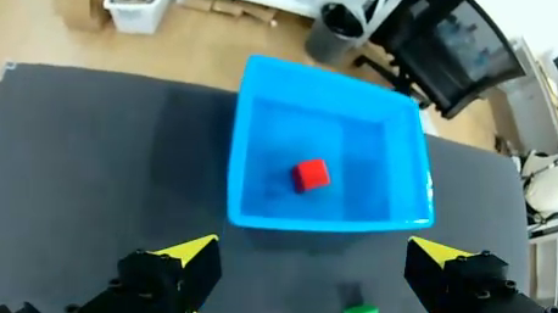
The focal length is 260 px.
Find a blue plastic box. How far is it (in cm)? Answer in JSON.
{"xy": [300, 112], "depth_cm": 32.7}
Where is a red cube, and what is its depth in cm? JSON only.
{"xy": [311, 175], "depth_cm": 27.3}
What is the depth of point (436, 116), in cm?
167.6
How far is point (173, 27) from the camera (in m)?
1.107
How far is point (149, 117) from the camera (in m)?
0.247
